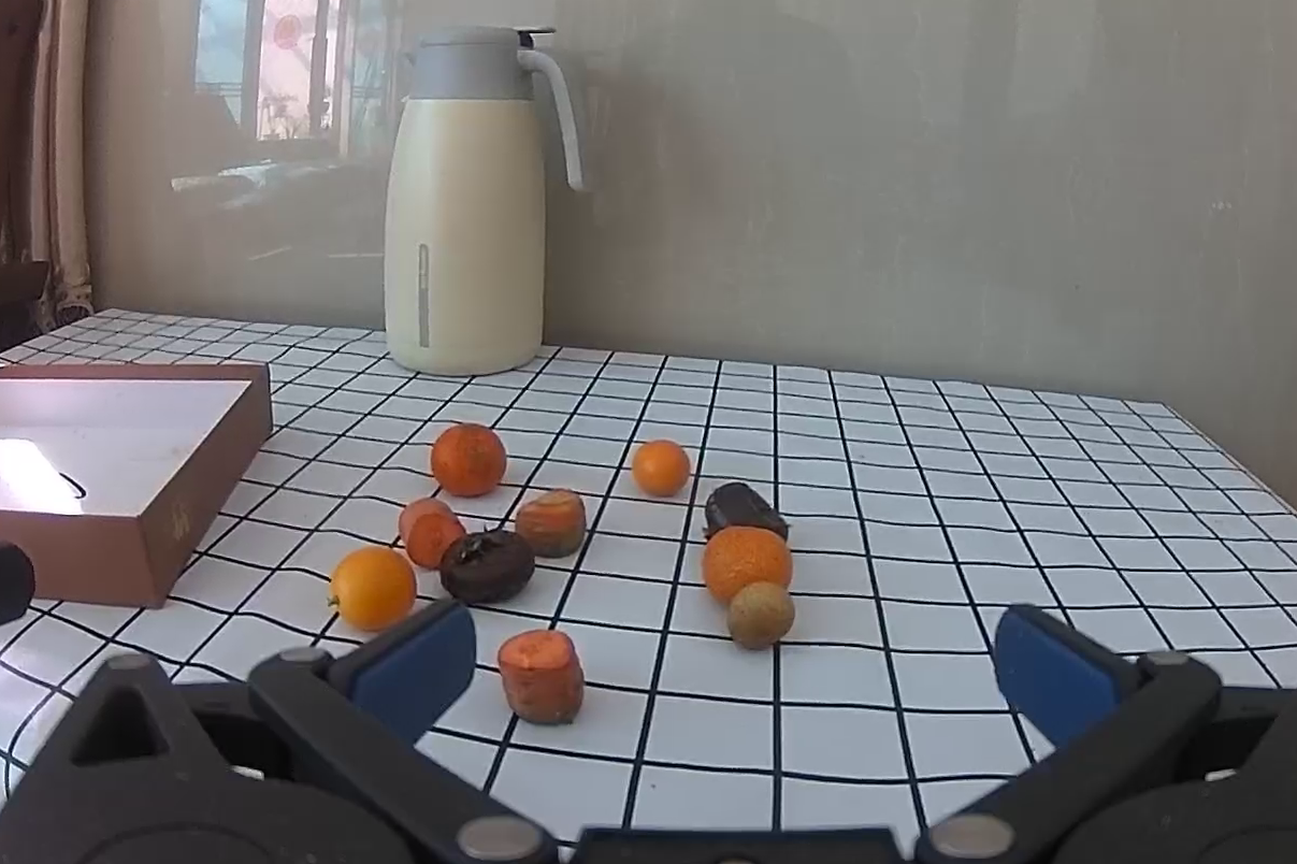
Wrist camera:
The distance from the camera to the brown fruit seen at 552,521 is 0.365 m.
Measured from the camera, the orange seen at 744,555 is 0.335 m away.
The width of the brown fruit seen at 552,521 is 0.035 m.
